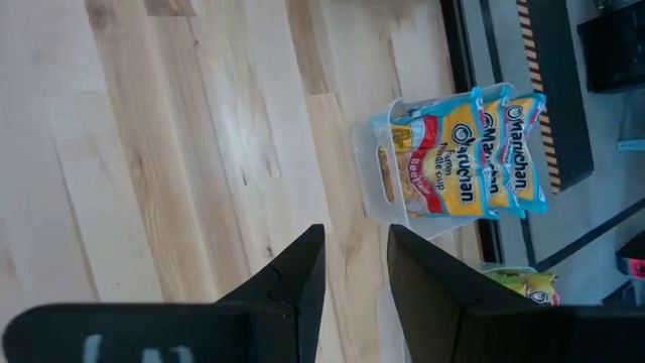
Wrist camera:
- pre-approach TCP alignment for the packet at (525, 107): 21.3 cm to the right and 0.6 cm up
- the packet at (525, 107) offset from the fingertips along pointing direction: 28.1 cm
